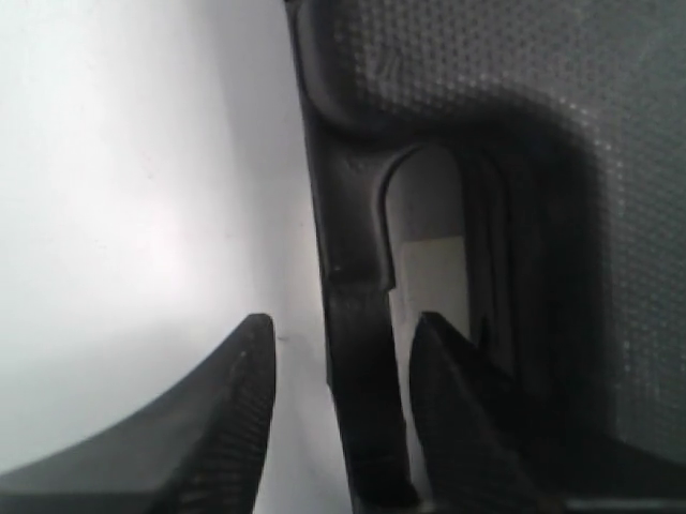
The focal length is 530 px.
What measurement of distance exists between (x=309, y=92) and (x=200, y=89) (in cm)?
5.3

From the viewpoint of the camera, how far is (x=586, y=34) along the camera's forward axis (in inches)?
3.57

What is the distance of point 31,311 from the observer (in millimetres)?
145

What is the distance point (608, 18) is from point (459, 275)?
0.08 meters

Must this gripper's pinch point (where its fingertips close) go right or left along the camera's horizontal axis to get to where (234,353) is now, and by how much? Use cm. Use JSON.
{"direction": "left", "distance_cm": 2.1}

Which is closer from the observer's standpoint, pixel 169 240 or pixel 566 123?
pixel 566 123

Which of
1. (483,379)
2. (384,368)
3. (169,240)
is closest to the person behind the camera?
(483,379)

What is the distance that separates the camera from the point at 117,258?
14.5cm

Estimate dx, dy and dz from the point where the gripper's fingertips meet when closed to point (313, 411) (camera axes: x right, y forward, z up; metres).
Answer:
(-0.010, 0.039, -0.022)

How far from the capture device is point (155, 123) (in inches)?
5.50

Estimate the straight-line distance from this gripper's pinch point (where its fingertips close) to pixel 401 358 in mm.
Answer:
40

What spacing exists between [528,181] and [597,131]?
0.048 ft

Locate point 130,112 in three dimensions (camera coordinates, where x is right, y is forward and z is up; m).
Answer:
(-0.055, 0.139, 0.031)

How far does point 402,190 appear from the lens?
148 mm

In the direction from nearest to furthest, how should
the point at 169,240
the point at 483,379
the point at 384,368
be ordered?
the point at 483,379 → the point at 384,368 → the point at 169,240

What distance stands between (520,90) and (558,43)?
10 millimetres

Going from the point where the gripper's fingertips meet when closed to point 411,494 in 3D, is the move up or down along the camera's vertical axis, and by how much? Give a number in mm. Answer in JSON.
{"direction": "down", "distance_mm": 27}

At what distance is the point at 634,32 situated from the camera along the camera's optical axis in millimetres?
91

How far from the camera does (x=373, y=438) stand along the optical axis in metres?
0.12

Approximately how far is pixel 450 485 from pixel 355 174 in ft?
0.20

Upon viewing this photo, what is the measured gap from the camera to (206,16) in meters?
0.14

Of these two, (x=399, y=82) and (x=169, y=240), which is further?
(x=169, y=240)

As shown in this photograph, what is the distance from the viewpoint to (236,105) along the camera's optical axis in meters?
0.14

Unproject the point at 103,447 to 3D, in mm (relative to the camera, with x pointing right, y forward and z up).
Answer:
(-29, 64, -26)

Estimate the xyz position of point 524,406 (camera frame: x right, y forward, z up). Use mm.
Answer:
(27, 79, -26)

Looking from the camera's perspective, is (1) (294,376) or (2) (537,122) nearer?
(2) (537,122)

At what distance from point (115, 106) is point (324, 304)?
7.7 cm
